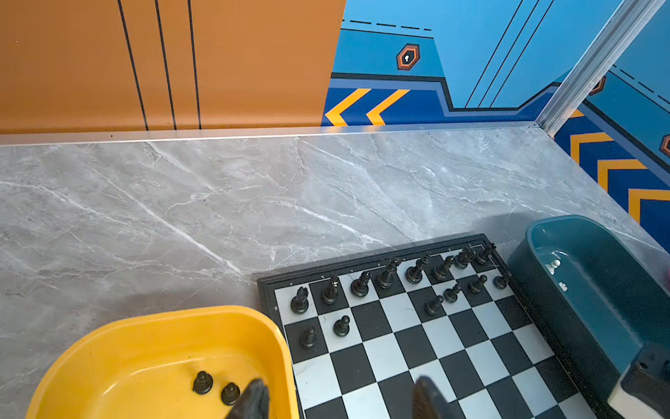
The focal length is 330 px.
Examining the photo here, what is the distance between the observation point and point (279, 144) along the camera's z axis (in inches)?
20.21

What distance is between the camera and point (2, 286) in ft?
1.006

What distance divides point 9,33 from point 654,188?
1.040 meters

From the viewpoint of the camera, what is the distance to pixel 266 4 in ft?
1.401

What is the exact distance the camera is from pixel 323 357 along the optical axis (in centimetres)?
30.9

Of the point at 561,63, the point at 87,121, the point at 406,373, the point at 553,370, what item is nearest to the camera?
the point at 406,373

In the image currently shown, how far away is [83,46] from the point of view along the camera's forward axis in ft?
1.298

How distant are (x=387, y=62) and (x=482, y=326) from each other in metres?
0.408

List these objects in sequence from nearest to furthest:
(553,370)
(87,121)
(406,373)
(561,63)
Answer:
1. (406,373)
2. (553,370)
3. (87,121)
4. (561,63)

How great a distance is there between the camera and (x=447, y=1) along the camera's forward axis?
0.508m

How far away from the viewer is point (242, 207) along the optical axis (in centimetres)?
42.2

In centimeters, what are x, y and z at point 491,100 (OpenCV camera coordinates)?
(34.0, -22.2, 70.6)

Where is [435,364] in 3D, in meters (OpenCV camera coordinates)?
(0.100, 0.145, 0.328)

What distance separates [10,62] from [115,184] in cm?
17.0

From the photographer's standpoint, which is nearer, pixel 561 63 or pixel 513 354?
pixel 513 354

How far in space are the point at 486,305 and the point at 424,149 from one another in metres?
0.296

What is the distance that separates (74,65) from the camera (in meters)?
0.407

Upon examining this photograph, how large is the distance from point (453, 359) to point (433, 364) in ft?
0.080

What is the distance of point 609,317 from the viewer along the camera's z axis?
0.441 m

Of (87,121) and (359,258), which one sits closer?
(359,258)

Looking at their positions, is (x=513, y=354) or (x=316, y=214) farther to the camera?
(x=316, y=214)

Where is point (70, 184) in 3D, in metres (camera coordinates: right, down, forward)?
(-0.307, -0.027, 0.387)

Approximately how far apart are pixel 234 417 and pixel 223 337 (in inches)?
9.23
